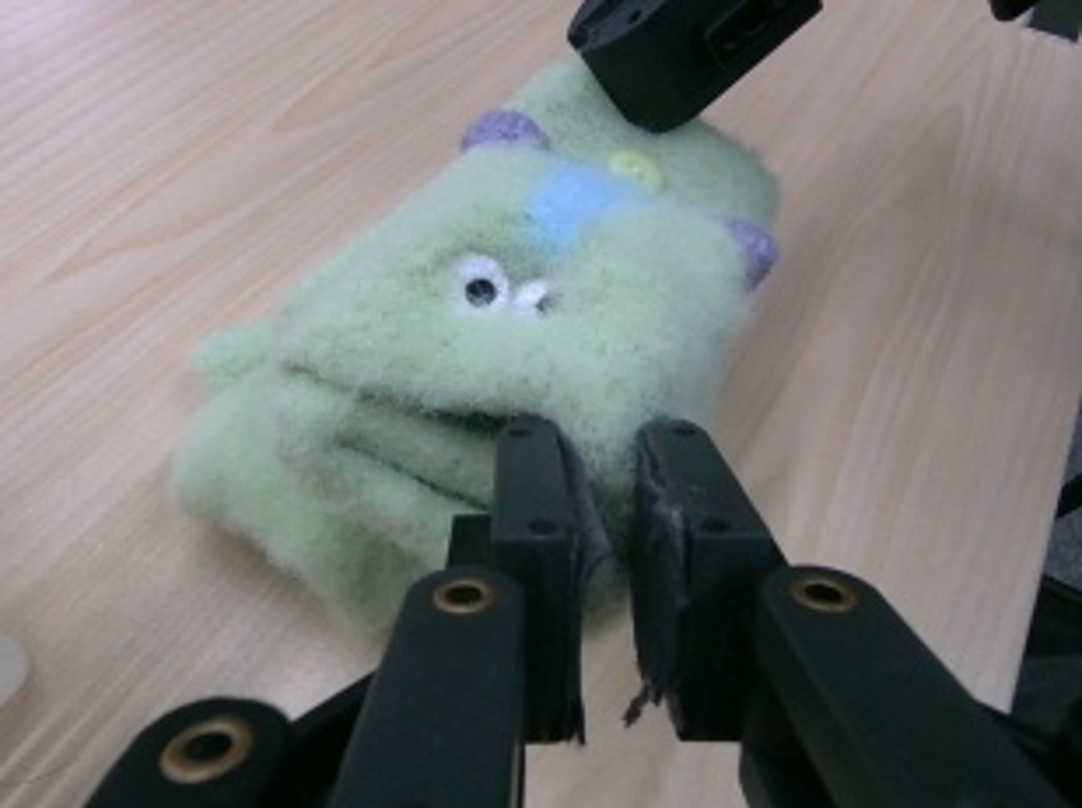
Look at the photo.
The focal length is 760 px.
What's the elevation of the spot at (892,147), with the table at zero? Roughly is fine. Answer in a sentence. It's 0mm up.
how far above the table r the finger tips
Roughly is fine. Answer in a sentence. The tips are 63mm up.
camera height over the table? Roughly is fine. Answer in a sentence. The camera is at 161mm.
